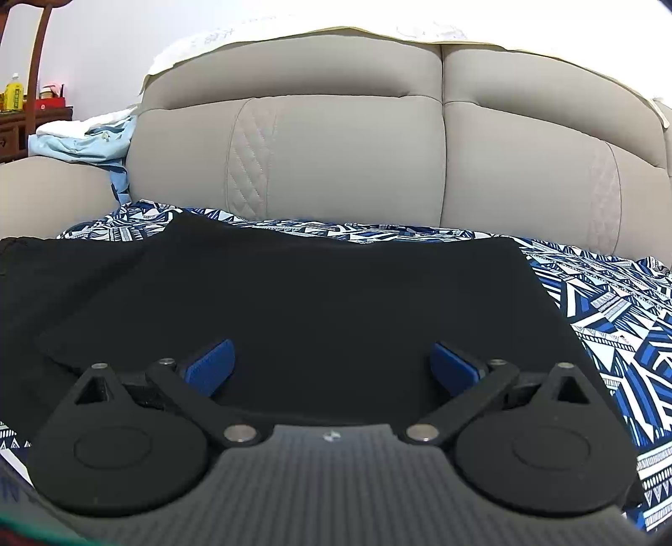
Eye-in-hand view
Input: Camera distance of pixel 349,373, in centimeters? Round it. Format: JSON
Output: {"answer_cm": 14}
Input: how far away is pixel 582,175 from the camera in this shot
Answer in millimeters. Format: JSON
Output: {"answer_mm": 397}
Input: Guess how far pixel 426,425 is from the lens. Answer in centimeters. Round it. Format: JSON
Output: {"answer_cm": 6}
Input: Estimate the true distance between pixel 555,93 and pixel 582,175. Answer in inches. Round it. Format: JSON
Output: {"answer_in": 6}
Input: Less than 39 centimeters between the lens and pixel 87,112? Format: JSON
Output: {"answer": false}
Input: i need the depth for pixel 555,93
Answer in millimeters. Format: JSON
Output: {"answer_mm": 400}
